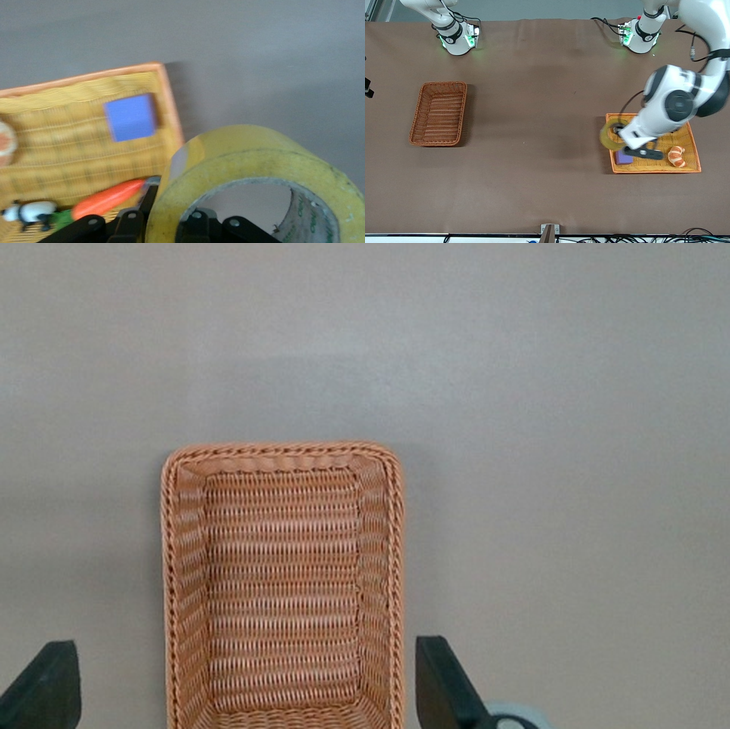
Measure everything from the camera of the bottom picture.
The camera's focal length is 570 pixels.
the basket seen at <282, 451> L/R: right
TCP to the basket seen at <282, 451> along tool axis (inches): 17.1
